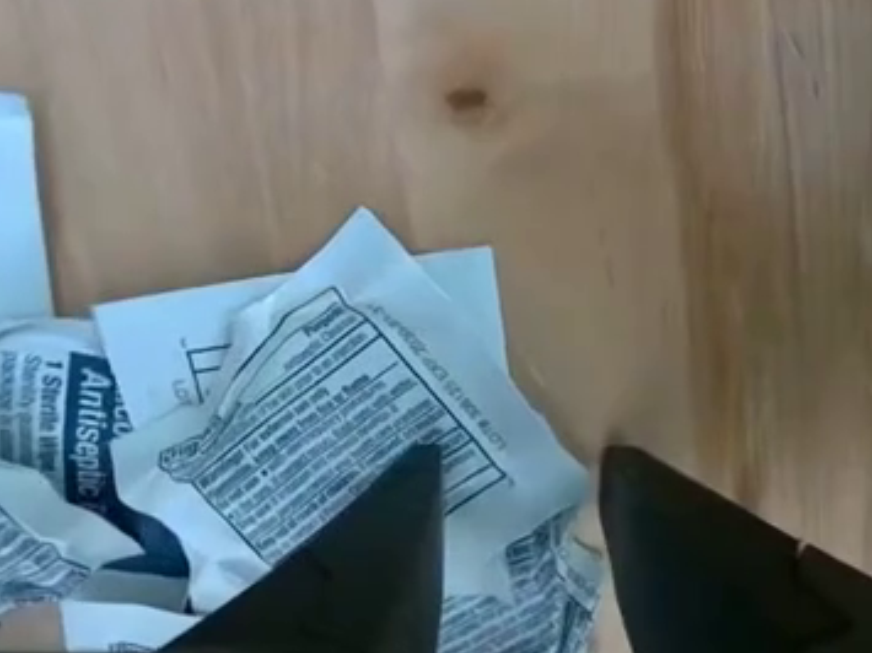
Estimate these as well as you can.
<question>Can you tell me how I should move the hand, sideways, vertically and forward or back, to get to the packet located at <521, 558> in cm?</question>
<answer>left 0.3 cm, down 0.9 cm, back 0.5 cm</answer>
